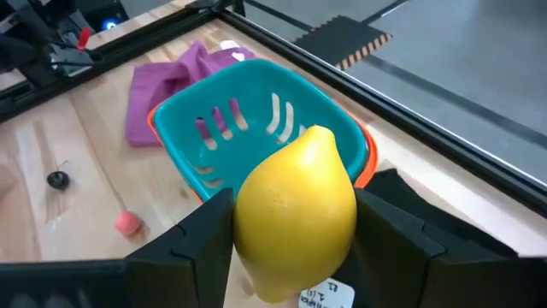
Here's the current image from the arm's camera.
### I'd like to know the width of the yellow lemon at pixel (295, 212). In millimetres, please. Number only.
44

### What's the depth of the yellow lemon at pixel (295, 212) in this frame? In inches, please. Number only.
3.3

